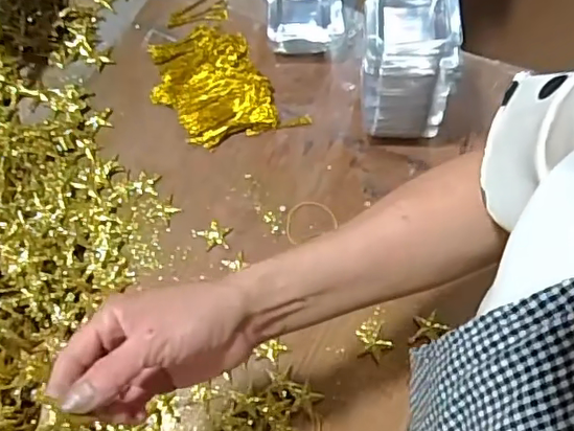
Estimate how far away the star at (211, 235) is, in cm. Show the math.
Opposite edges: (192, 231), (231, 231)
True size ≈ 4.0 cm
Size in the image = 231 - 192 = 39 px
Focal length ≈ 590 px
Depth = focal length * true size / size in the image = 590 * 4.0 / 39 = 60.5 cm
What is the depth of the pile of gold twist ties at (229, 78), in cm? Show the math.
Opposite edges: (149, 48), (307, 123)
True size ≈ 19.6 cm
Size in the image = sqrt((307 - 149)^2 + (123 - 48)^2) = 175 px
Depth = focal length * true size / size in the image = 590 * 19.6 / 175 = 66.1 cm
